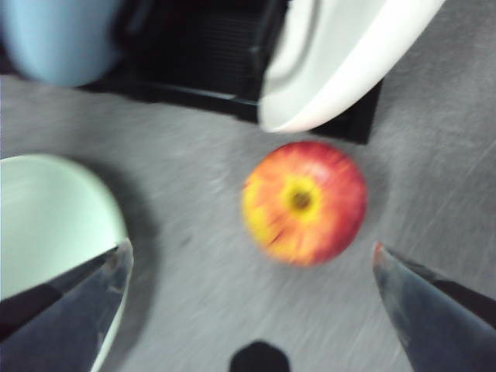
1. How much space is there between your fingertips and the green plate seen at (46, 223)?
8.6 in
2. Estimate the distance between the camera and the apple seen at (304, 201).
7.2 in
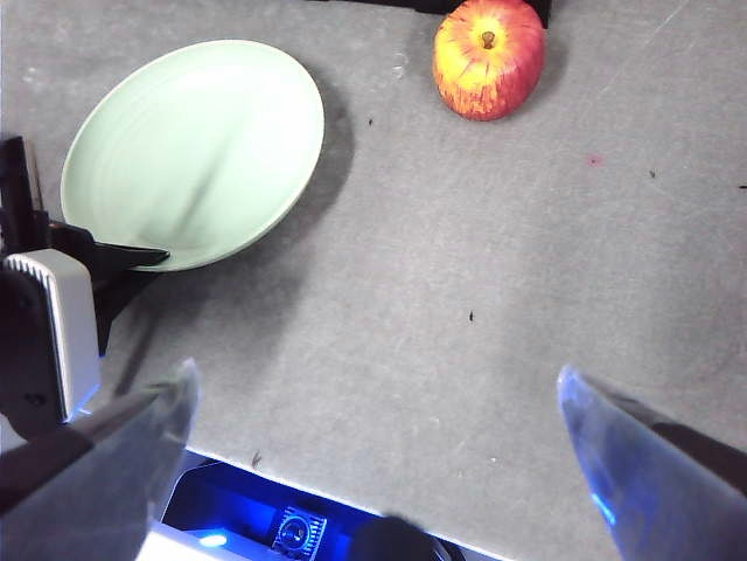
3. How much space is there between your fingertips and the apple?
9.8 in
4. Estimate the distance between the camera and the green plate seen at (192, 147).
16.3 in
